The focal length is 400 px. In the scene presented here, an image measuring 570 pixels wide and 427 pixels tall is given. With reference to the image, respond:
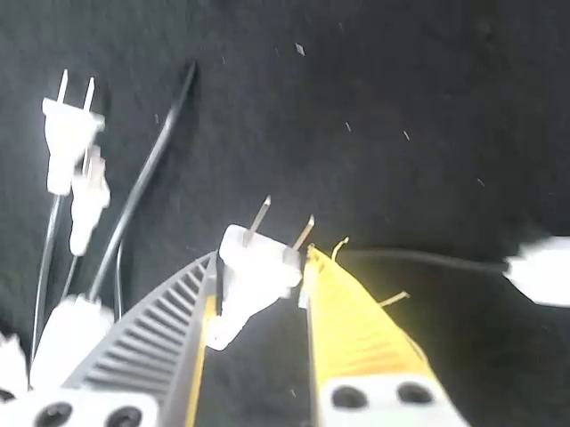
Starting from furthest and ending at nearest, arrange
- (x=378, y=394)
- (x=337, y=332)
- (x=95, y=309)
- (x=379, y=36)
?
(x=95, y=309)
(x=379, y=36)
(x=337, y=332)
(x=378, y=394)

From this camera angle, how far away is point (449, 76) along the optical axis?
0.602 ft

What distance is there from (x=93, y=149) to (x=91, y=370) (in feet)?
0.437

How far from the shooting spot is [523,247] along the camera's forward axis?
20.5cm

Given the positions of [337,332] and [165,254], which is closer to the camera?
[337,332]

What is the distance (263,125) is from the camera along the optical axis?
19.0 cm

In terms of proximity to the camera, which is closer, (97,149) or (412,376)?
(412,376)

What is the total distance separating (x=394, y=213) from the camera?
20.2 centimetres

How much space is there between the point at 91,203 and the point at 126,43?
0.074 metres

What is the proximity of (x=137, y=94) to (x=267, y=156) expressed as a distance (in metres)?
0.066

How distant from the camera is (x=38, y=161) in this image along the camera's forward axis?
19.2 cm

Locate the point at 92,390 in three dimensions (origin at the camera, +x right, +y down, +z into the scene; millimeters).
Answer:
(-34, 34, 75)

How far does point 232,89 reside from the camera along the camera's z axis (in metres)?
0.185

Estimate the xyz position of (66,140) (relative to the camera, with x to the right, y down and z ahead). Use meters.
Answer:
(-0.091, -0.029, 0.177)

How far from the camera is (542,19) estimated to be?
176mm

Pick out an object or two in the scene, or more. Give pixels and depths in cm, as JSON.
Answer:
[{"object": "white two-prong plug", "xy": [252, 271], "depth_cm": 12.6}, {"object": "black table", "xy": [402, 89], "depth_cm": 18.5}]

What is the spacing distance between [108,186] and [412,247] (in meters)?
0.154

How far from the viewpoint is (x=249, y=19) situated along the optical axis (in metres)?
0.178
